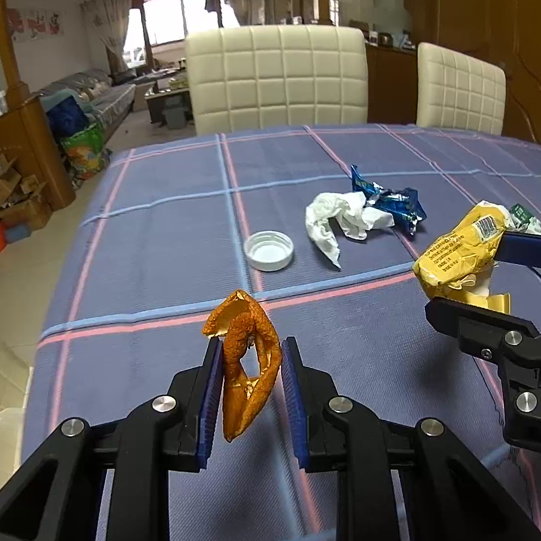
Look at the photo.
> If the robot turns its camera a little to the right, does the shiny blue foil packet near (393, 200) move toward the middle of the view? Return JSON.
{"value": "yes"}
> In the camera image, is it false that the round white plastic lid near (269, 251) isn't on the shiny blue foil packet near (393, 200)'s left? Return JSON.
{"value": "yes"}
